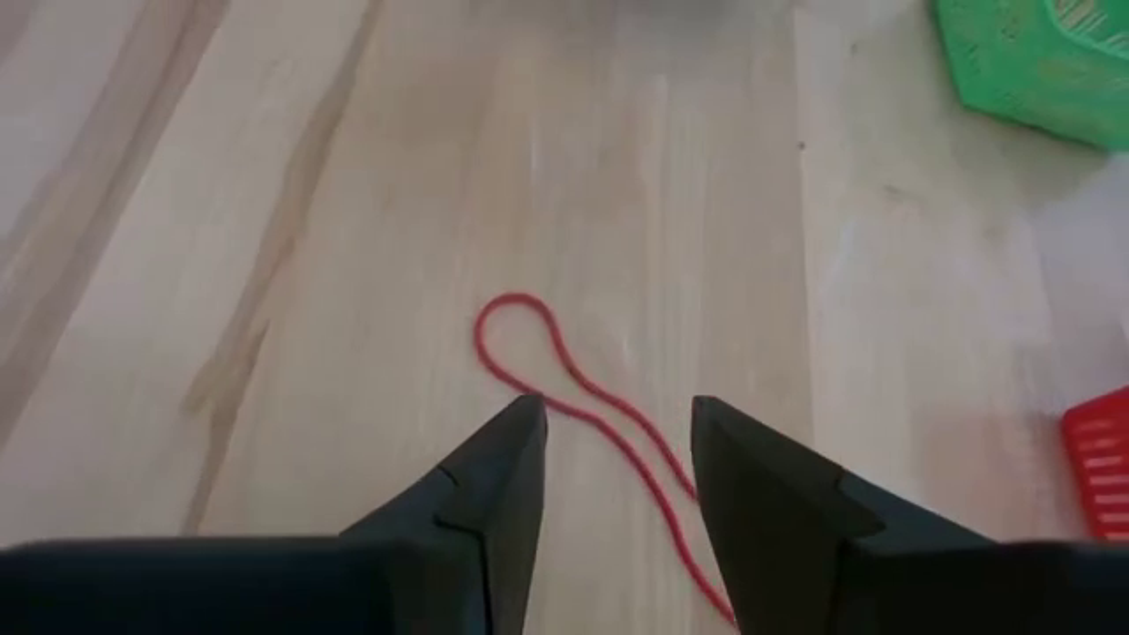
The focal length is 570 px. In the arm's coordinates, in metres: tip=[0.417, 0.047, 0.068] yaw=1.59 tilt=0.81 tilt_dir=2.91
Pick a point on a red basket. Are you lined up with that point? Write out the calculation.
Red basket: pixel (1096, 422)
Going straight down, the gripper lands at: (539, 476)
Error right in the image: about 0.228 m
Error up in the image: about 0.030 m
Image right, in the arm's axes = (cos(yaw), sin(yaw)) = (cos(1.59), sin(1.59)) = (-0.019, 1.000)
Image up, in the arm's axes = (-sin(yaw), cos(yaw)) = (-1.000, -0.019)
Move = error right * image right + error up * image up = 0.228 * (-0.019, 1.000) + 0.030 * (-1.000, -0.019) = (-0.034, 0.227) m
Target = tip + move = (0.417, 0.047) + (-0.034, 0.227) = (0.383, 0.274) m
Length of the move = sqrt((-0.034)^2 + 0.227^2) = 0.230 m
Lined up (within 0.02 m)? 0.230 >= 0.02, so no
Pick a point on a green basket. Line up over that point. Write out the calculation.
Green basket: pixel (1036, 50)
Going straight down, the gripper lands at: (539, 476)
Error right in the image: about 0.223 m
Error up in the image: about 0.199 m
Image right, in the arm's axes = (cos(yaw), sin(yaw)) = (cos(1.59), sin(1.59)) = (-0.019, 1.000)
Image up, in the arm's axes = (-sin(yaw), cos(yaw)) = (-1.000, -0.019)
Move = error right * image right + error up * image up = 0.223 * (-0.019, 1.000) + 0.199 * (-1.000, -0.019) = (-0.203, 0.219) m
Target = tip + move = (0.417, 0.047) + (-0.203, 0.219) = (0.214, 0.266) m
Length of the move = sqrt((-0.203)^2 + 0.219^2) = 0.299 m
Lined up before moving (within 0.02 m)? 0.299 >= 0.02, so no
